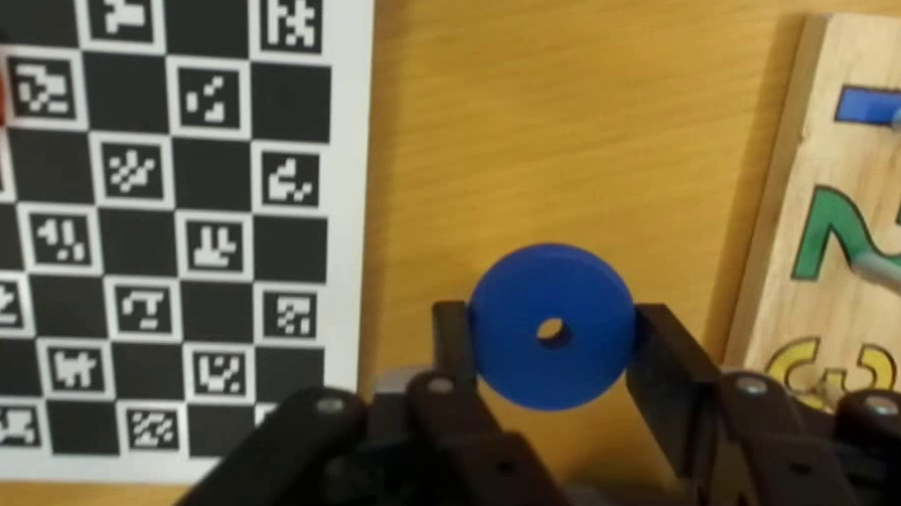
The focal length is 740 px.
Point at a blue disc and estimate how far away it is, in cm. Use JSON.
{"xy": [548, 284], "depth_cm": 16.2}
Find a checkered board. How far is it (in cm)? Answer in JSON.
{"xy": [64, 299], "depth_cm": 20.2}
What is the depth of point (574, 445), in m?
0.240
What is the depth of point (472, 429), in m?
0.110
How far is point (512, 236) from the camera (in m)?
0.216
